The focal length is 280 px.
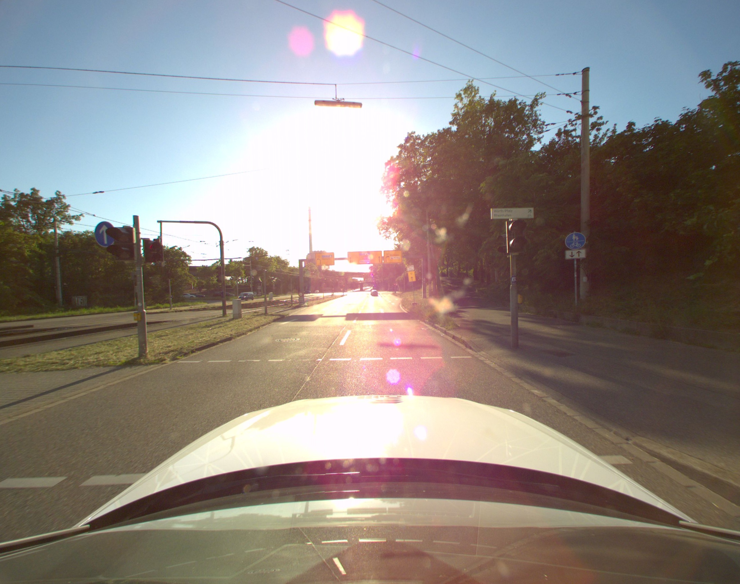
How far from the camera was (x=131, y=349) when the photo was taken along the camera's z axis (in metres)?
7.71

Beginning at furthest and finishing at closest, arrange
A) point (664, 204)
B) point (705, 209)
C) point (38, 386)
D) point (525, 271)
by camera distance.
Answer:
point (525, 271) > point (664, 204) > point (705, 209) > point (38, 386)

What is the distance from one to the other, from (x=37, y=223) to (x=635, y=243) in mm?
55095

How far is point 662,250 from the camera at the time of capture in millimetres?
11384

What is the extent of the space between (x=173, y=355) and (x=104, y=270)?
5001 centimetres

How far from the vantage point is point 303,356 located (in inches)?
260

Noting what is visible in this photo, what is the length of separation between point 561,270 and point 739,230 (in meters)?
10.8

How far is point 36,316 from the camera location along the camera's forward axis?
27307mm

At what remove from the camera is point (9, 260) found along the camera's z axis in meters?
29.8

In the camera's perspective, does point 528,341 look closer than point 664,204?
Yes

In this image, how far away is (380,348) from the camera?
735cm

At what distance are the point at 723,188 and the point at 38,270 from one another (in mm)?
56036

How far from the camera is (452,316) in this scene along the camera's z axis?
1363 cm

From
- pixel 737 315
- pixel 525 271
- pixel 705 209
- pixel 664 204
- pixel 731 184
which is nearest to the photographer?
pixel 737 315

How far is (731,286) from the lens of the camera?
742 centimetres

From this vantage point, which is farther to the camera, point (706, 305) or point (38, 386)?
point (706, 305)

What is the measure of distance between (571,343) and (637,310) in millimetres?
3545

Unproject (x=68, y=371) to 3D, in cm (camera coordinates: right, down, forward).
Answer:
(-625, 164, 565)

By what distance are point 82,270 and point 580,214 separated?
56153 millimetres

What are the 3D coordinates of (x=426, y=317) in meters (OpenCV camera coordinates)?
(2.41, 1.26, 13.05)

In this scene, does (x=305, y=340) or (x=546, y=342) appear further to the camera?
(x=305, y=340)

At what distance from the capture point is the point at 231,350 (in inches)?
294

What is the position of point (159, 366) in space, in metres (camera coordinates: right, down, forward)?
(-4.58, 1.61, 5.89)
